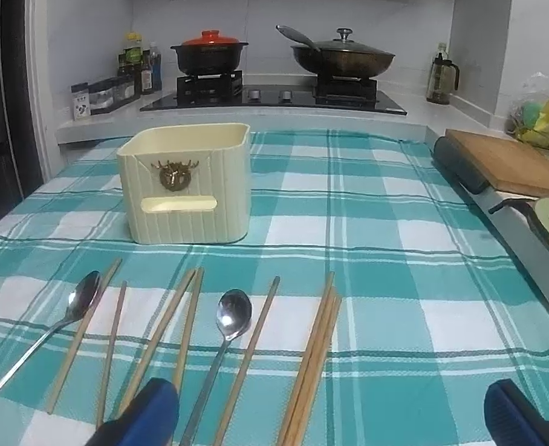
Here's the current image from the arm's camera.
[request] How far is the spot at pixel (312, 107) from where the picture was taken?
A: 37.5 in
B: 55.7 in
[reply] A
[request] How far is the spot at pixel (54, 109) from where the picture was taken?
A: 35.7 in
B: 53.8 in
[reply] A
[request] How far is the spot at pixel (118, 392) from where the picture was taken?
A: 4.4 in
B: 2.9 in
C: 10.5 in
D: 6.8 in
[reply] C
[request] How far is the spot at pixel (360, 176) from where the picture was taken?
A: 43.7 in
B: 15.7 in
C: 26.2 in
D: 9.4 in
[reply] C
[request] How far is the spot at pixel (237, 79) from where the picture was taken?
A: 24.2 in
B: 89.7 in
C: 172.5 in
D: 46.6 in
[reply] D
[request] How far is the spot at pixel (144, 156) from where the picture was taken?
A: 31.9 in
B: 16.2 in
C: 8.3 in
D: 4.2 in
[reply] B
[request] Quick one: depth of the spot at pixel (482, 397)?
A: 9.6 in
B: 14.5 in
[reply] A
